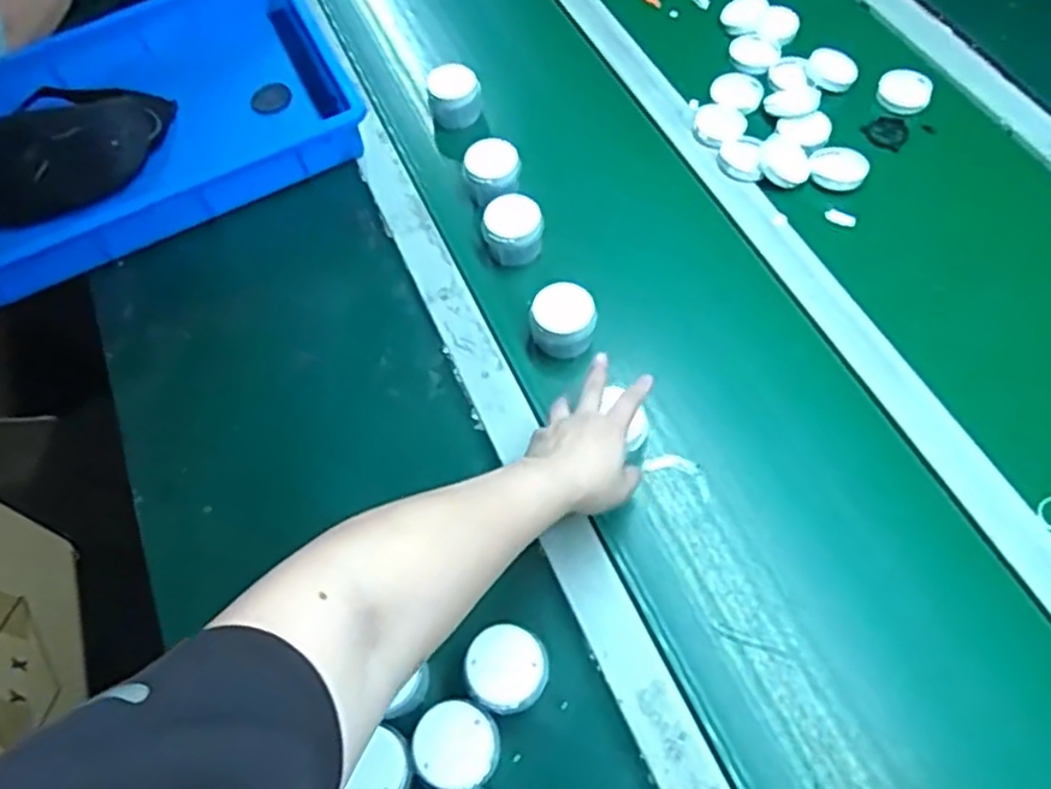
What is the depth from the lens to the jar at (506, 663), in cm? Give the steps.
Opposite edges: (506, 623), (506, 714)
Physical span parallel to the image plane ~ 7.5 cm
Span in the image = 714 - 623 = 91 px
Focal length ~ 770 px
Depth = focal length * physical span / span in the image = 770 * 7.5 / 91 = 63.5 cm
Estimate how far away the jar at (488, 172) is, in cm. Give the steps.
Opposite edges: (484, 138), (483, 206)
Physical span parallel to the image plane ~ 8.0 cm
Span in the image = sqrt((484 - 483)**2 + (206 - 138)**2) = 68 px
Depth = focal length * physical span / span in the image = 770 * 8.0 / 68 = 90.6 cm
